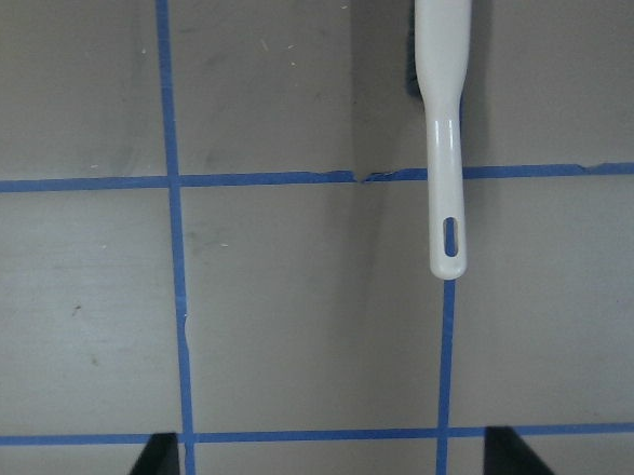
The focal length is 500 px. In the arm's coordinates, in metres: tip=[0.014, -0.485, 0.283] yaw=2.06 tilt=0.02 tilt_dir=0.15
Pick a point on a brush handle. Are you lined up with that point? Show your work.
Brush handle: pixel (443, 21)
Spot straight below the gripper: (309, 286)
Error right in the image ≈ 0.097 m
Error up in the image ≈ 0.200 m
Image right, in the arm's axes = (cos(yaw), sin(yaw)) = (cos(2.06), sin(2.06)) = (-0.470, 0.883)
Image up, in the arm's axes = (-sin(yaw), cos(yaw)) = (-0.883, -0.470)
Move = error right × image right + error up × image up = 0.097 × (-0.470, 0.883) + 0.200 × (-0.883, -0.470) = (-0.222, -0.008) m
Target = tip + move = (0.014, -0.485) + (-0.222, -0.008) = (-0.208, -0.493) m
Distance to move = √((-0.222)² + (-0.008)²) = 0.222 m
Lined up (within 0.02 m)? 0.222 ≥ 0.02, so no
